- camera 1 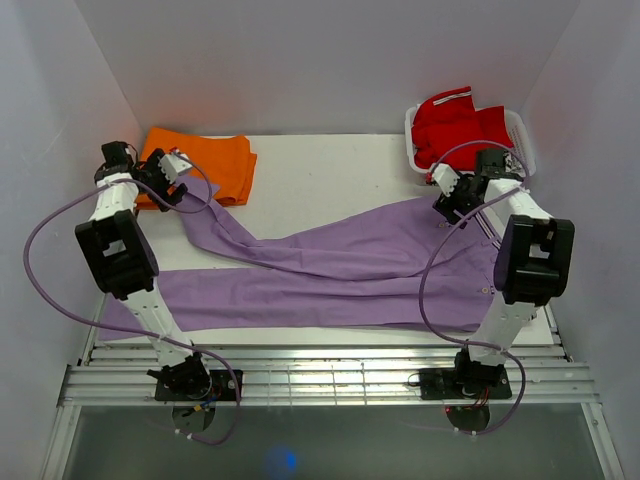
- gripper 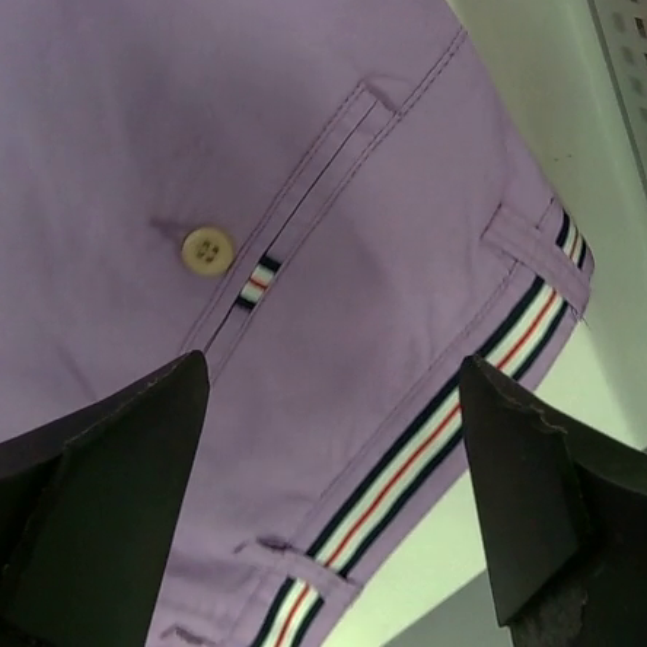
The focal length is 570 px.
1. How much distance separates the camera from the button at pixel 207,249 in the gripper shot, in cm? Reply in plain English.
The button at pixel 207,249 in the gripper shot sits 17.7 cm from the camera.
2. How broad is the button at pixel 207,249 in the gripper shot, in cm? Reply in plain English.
To grasp the button at pixel 207,249 in the gripper shot, the gripper must open about 1.6 cm.
